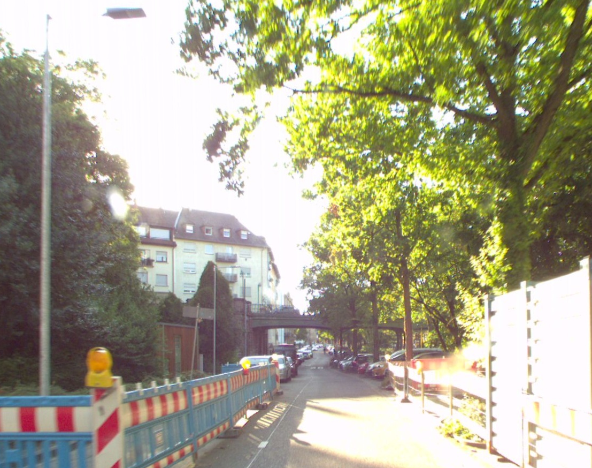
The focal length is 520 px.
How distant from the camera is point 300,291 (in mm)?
42661

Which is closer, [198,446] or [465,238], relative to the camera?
[198,446]

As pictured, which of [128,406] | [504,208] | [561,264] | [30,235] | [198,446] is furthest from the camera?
[561,264]

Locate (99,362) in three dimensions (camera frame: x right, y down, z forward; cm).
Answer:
(-689, 448, 1812)

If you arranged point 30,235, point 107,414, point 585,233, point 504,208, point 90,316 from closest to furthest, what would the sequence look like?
point 107,414, point 504,208, point 30,235, point 90,316, point 585,233

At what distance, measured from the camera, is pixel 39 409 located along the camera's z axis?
5090mm

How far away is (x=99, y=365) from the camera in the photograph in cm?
1816

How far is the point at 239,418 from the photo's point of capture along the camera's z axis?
32.8 feet

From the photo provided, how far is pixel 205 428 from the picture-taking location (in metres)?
7.54

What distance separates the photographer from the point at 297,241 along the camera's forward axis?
35.6 metres

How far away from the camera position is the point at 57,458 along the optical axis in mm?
7356

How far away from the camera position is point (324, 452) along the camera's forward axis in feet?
23.2

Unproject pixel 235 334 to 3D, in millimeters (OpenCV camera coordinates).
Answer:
(-4445, 7440, 38063)

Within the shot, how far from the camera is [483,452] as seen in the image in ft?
22.7

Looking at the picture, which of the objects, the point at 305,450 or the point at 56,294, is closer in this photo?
the point at 305,450

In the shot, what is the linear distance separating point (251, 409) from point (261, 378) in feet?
3.79

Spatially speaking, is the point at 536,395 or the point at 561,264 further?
the point at 561,264

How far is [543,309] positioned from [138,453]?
14.9 ft

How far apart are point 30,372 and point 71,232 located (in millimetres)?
4516

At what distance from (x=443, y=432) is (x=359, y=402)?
5.71 metres

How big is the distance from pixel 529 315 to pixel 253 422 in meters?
6.45

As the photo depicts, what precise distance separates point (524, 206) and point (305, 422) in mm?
5718

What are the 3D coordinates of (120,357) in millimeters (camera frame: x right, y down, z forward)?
(-6599, 4641, 19370)
